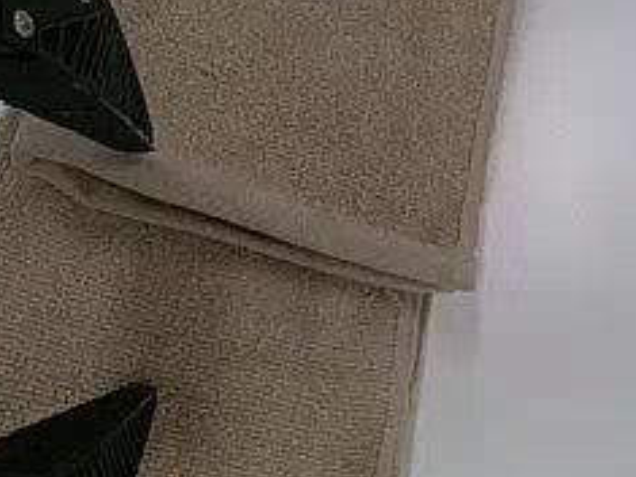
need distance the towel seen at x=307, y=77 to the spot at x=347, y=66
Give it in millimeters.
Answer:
It comes to 19 millimeters.
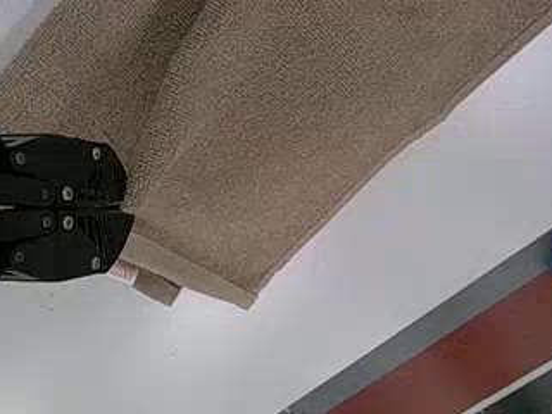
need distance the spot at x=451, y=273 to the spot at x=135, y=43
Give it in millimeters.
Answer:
It comes to 332 millimeters.
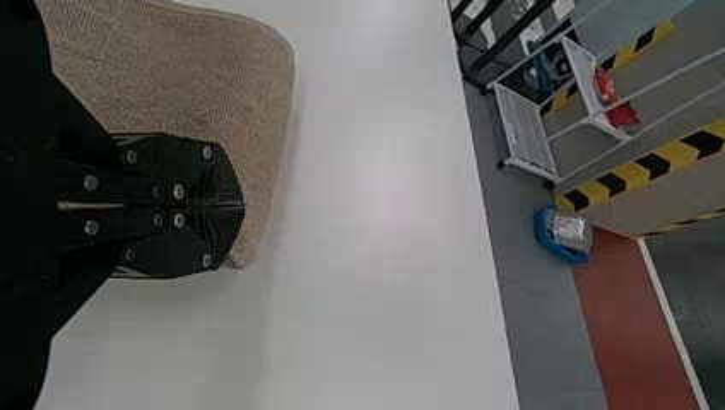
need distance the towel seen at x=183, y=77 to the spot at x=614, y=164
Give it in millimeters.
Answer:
It comes to 2086 millimeters.
